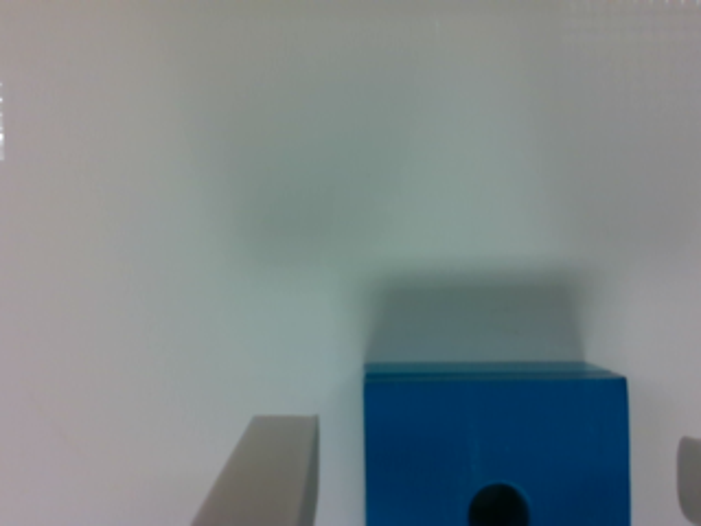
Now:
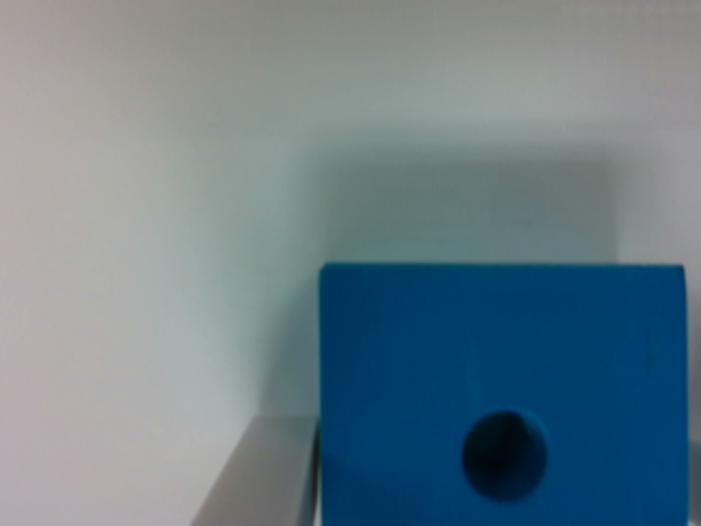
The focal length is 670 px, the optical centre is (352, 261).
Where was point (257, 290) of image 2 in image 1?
[315, 385]
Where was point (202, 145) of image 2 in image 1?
[274, 278]
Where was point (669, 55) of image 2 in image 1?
[619, 208]
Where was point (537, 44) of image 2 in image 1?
[521, 201]
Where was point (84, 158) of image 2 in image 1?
[188, 290]
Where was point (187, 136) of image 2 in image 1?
[263, 272]
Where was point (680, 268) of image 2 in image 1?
[623, 379]
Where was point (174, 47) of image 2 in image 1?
[253, 207]
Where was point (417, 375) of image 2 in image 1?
[436, 459]
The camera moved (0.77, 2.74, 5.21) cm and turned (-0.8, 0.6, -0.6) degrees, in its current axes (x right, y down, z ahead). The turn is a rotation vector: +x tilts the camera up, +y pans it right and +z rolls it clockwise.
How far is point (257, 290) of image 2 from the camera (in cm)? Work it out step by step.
Same point in image 1: (315, 385)
Lens distortion: small
Without the rotation = (315, 385) rotated by (0.8, -0.6, 0.6) degrees = (307, 375)
Parallax in y = 375 − 290 = 85 px
Pixels from centre = 375 − 261 = 114 px
Depth = (focal length × move down − pixels from centre × move ahead) ÷ parallax = (670 × 2.74 − 114 × 5.21) ÷ 85 = (1835.8 − 593.94) ÷ 85 = 1241.86 ÷ 85 = 14.6 cm
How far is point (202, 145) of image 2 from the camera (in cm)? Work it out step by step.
Same point in image 1: (274, 278)
Lens distortion: small
Without the rotation = (274, 278) rotated by (0.8, -0.6, 0.6) degrees = (267, 268)
Parallax in y = 268 − 145 = 123 px
Pixels from centre = 268 − 261 = 7 px
Depth = (focal length × move down − pixels from centre × move ahead) ÷ parallax = (670 × 2.74 − 7 × 5.21) ÷ 123 = (1835.8 − 36.47) ÷ 123 = 1799.33 ÷ 123 = 14.6 cm
